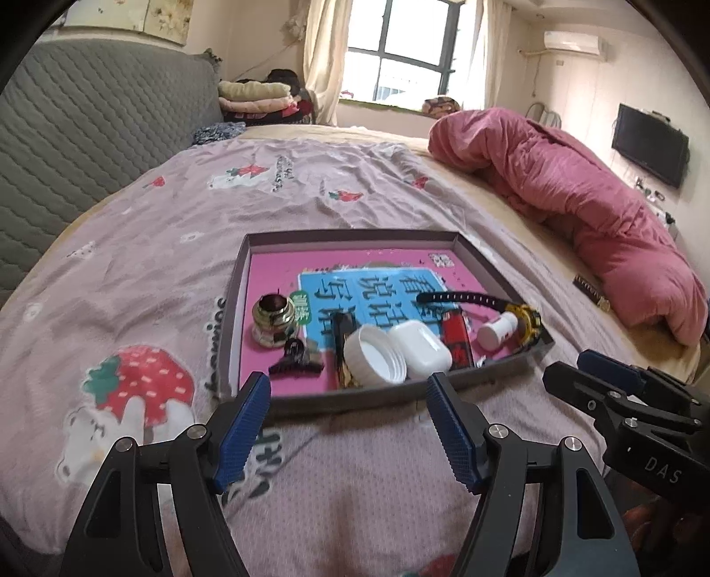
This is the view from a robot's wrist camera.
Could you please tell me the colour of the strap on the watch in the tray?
Black
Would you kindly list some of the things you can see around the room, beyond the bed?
Window, curtains, air conditioner, wall-mounted screen
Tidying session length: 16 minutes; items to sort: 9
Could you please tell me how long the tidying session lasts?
The tidying session lasts 16 minutes.
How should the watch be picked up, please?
Gently by the strap, avoiding the face
Camera-to-spot at 353,119 range? Give it in cm. Digits only.
243.1
How much deeper does the spot at 396,203 sit in the image than the bedsheet at 133,274? Give it in cm. Digits only.
26.8
Using depth, how far is the spot at 396,203 from the bedsheet at 133,274? Give it in cm. Digits only.
48.8
What distance is the spot at 465,434 from the camera at? Give it in cm. Digits only.
7.5
